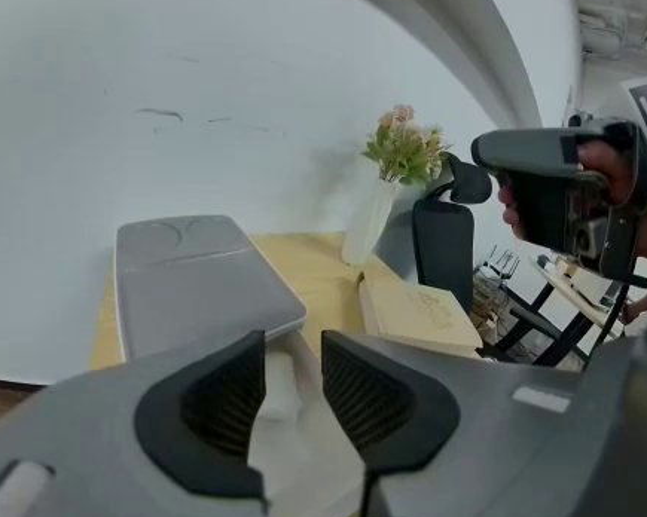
What's the range from the camera to pixel (274, 89) (m)? Answer: 0.356 m
Checking: how far is pixel (493, 199) from my camera right now (m)? Answer: 1.378 m
Is pixel (455, 121) at less than 0.37 m from the camera? Yes or no? Answer: No
